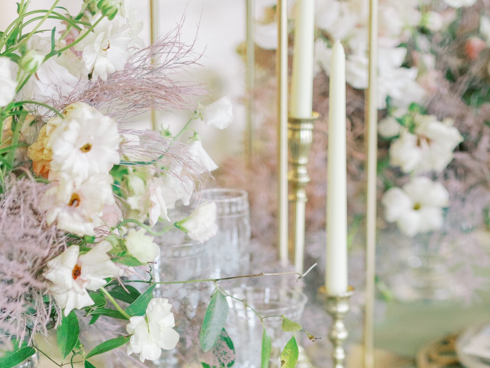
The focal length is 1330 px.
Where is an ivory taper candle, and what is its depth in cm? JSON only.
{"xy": [337, 178], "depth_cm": 131.9}
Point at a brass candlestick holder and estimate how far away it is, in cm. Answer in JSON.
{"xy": [296, 243], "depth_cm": 149.7}
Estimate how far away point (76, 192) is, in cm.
103.3
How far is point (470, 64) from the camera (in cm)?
168.3
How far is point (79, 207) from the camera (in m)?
1.037
